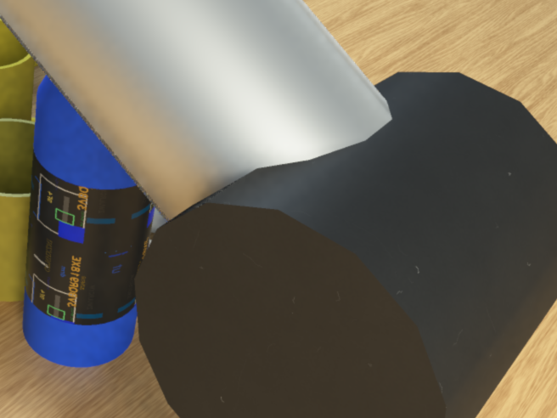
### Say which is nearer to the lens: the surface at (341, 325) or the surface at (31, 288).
the surface at (341, 325)

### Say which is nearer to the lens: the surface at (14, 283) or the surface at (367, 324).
the surface at (367, 324)

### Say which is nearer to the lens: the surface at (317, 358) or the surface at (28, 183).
the surface at (317, 358)

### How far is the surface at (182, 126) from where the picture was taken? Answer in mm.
281mm

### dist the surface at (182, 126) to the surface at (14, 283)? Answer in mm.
411mm

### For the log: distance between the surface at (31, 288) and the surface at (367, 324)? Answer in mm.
404mm

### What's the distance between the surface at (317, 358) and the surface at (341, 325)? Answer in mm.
16mm

